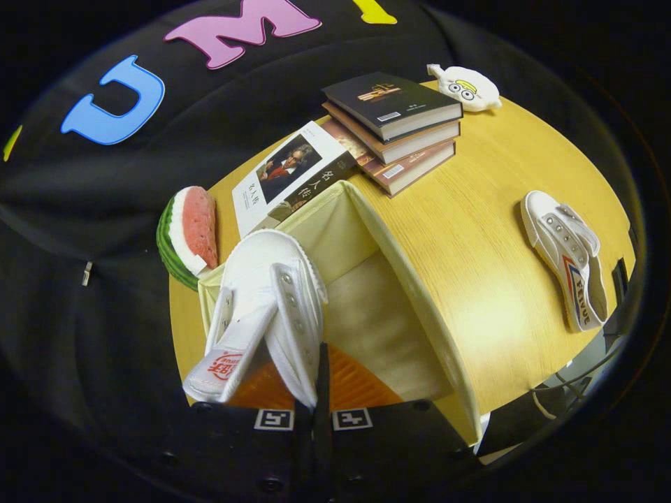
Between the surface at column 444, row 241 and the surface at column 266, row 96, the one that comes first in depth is the surface at column 444, row 241.
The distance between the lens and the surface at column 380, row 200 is 38 cm.
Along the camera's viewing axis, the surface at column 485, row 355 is 24 cm out.
